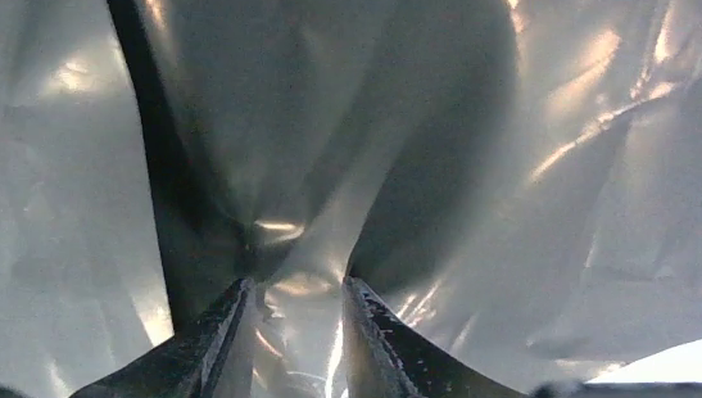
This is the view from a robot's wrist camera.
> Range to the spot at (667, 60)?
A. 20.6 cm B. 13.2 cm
B
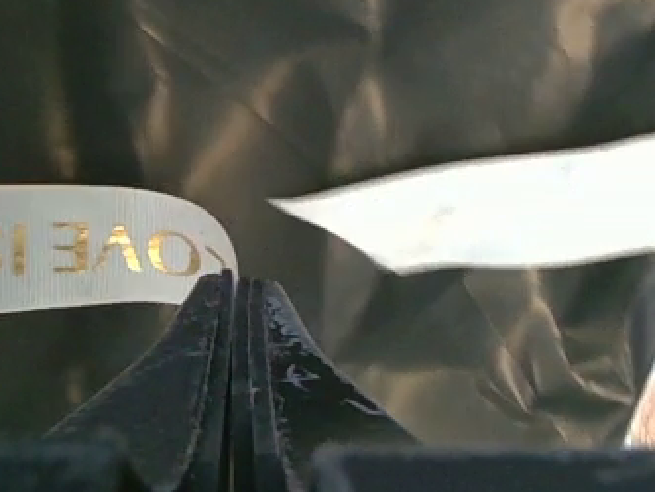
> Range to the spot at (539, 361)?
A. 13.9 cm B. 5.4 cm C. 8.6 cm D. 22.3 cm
D
